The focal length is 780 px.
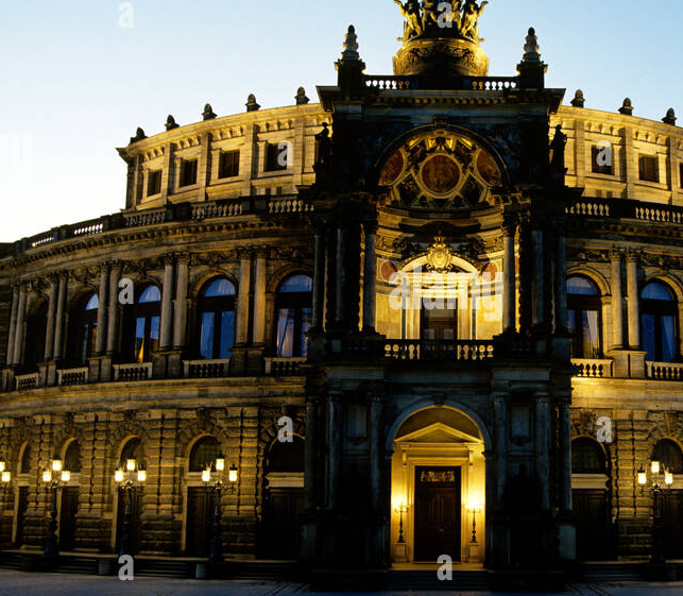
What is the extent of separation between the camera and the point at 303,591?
81.9 feet

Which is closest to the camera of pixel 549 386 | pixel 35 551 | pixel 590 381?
pixel 549 386

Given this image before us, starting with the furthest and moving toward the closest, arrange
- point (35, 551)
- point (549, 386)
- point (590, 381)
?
1. point (35, 551)
2. point (590, 381)
3. point (549, 386)

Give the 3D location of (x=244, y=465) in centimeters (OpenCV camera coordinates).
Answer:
(-395, 704, 3325)

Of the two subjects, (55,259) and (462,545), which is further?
(55,259)

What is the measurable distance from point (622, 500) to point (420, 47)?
2104cm

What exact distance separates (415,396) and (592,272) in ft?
35.8

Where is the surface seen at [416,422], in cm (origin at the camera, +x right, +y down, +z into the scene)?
(314, 511, 3185)

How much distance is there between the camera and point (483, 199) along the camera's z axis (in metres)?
31.7

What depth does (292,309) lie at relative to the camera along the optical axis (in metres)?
35.1

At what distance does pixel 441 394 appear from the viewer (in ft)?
89.4

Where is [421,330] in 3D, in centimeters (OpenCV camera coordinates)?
(342, 139, 3297)

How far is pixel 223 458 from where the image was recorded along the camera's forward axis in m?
32.9

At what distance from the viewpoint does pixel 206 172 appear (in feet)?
146

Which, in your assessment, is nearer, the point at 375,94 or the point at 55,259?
the point at 375,94

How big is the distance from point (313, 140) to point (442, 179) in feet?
39.2

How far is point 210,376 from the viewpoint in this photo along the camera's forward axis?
113ft

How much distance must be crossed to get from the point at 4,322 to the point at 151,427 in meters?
12.0

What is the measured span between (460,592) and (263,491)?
11.3 m

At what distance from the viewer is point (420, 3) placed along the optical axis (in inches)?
1380

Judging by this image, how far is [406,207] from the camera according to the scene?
3206cm

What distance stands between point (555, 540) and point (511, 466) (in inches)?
111

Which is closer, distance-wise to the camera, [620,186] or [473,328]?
[473,328]
